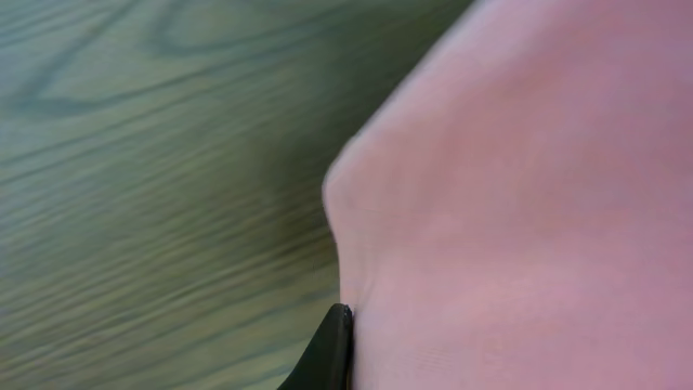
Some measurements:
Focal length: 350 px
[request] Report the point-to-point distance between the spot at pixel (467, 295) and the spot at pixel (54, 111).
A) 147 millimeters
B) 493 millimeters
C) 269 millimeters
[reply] C)
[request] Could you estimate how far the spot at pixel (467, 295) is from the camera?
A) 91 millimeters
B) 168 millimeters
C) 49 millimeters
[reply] B)
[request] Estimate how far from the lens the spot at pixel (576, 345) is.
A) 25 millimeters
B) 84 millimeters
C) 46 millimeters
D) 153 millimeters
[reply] D)
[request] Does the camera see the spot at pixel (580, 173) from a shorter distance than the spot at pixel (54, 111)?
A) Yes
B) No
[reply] A)
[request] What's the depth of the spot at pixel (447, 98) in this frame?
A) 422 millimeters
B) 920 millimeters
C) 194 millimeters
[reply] C)
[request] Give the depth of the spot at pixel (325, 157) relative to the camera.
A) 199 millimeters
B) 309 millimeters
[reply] A)
